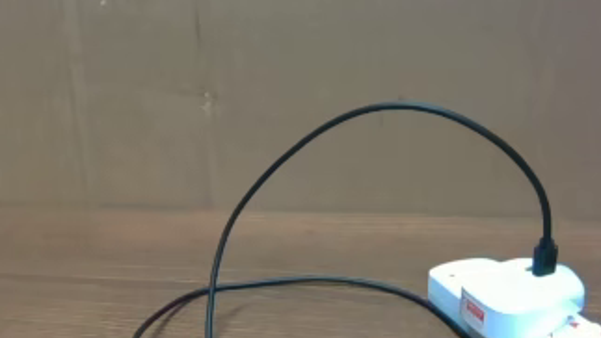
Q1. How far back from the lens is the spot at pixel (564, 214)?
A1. ~62.7 centimeters.

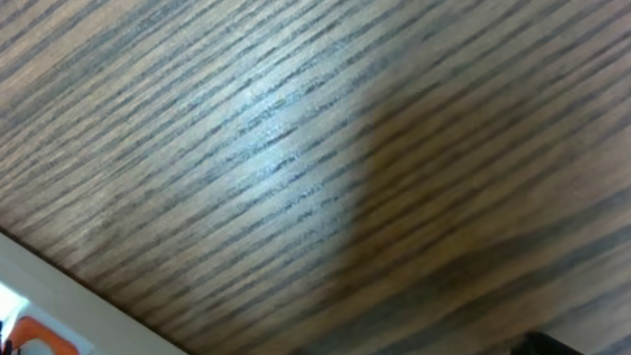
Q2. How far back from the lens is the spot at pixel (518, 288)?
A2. ~11.5 centimeters.

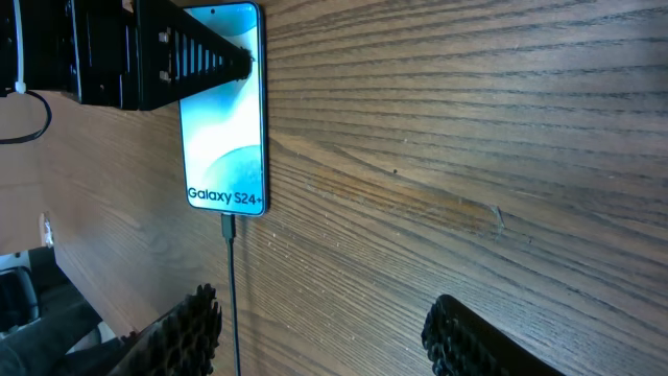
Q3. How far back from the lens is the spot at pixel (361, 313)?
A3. ~23.6 centimeters.

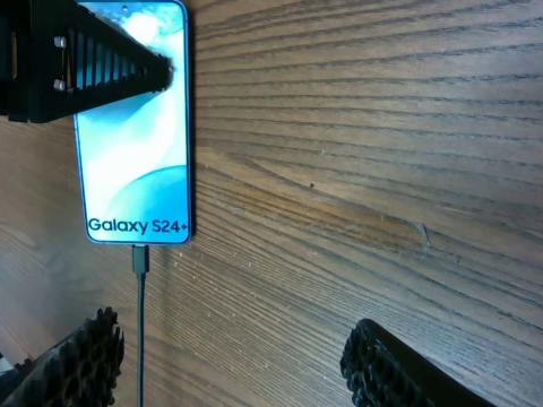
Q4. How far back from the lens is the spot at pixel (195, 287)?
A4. ~27.1 centimeters.

